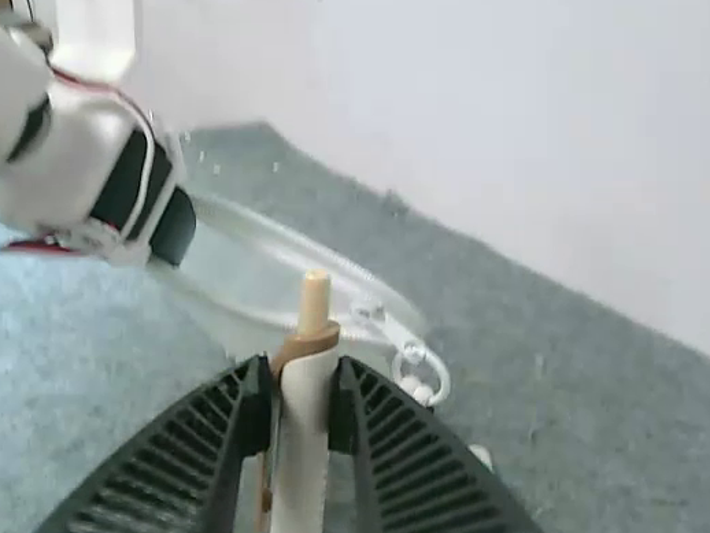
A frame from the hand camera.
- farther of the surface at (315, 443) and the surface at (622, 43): the surface at (622, 43)
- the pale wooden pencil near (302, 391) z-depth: 13 cm
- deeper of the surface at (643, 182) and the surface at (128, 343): the surface at (643, 182)
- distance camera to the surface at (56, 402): 39 cm
